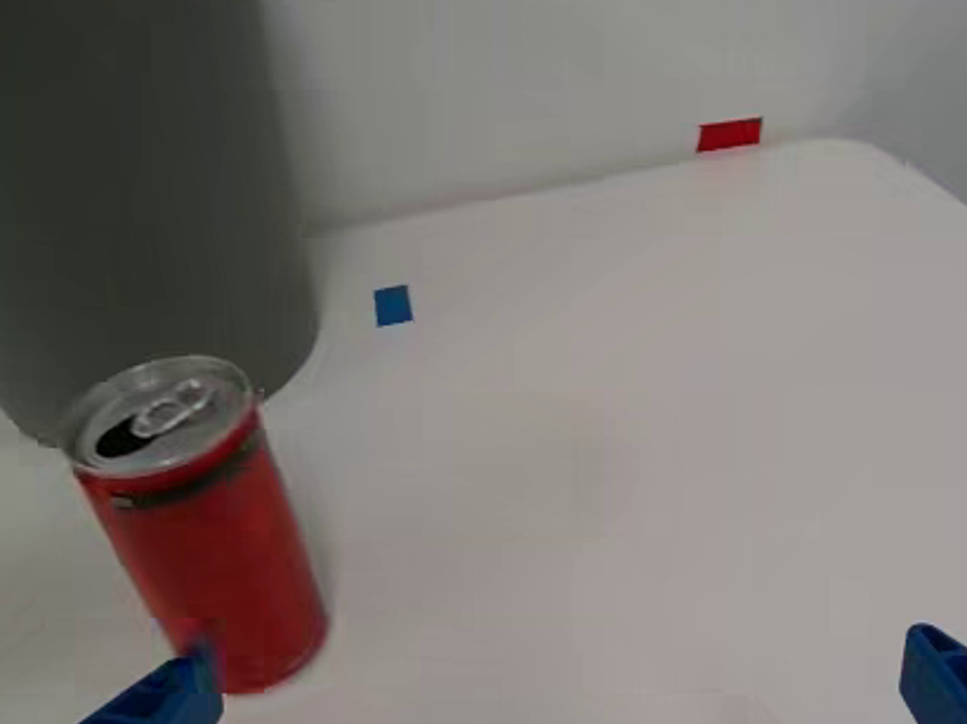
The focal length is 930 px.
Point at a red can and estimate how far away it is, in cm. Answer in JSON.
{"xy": [199, 534], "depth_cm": 26.1}
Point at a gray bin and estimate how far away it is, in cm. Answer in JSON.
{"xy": [130, 112], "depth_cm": 33.6}
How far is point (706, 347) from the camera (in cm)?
44.6
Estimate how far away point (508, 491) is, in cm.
37.8
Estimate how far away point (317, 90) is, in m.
0.53
